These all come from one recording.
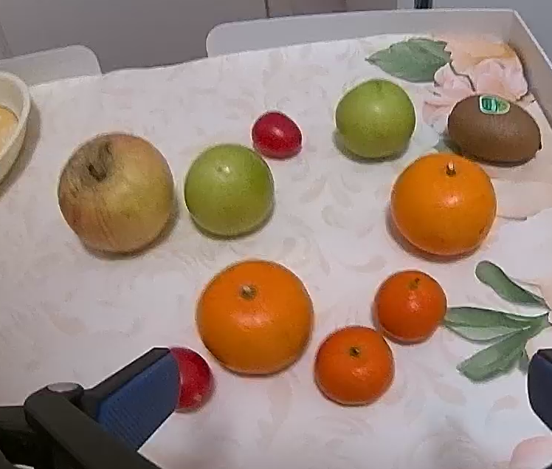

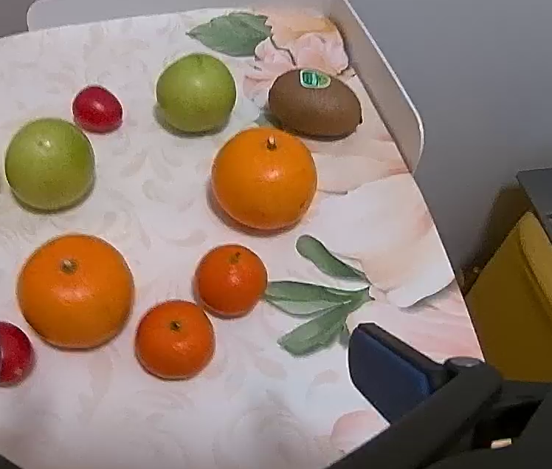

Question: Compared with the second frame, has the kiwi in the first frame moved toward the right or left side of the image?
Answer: right

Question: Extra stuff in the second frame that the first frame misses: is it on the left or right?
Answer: right

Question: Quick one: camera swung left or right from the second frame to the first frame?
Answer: left

